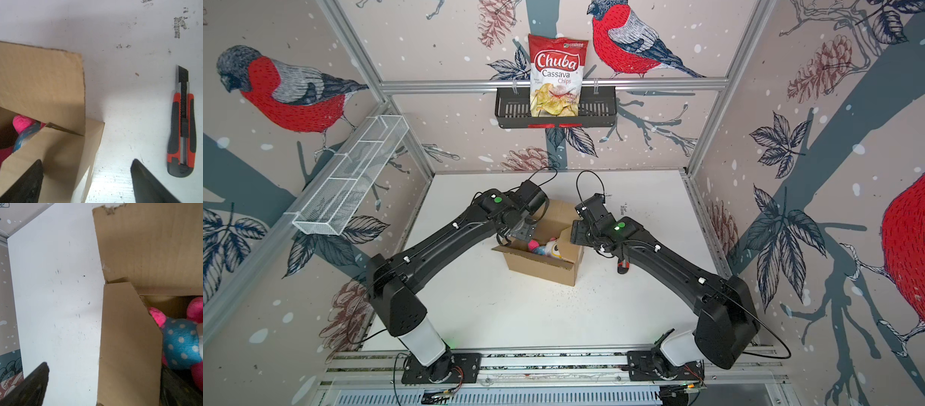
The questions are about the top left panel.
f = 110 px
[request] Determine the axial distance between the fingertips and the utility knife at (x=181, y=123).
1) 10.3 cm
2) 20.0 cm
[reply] 1
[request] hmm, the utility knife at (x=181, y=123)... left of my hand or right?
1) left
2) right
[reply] 2
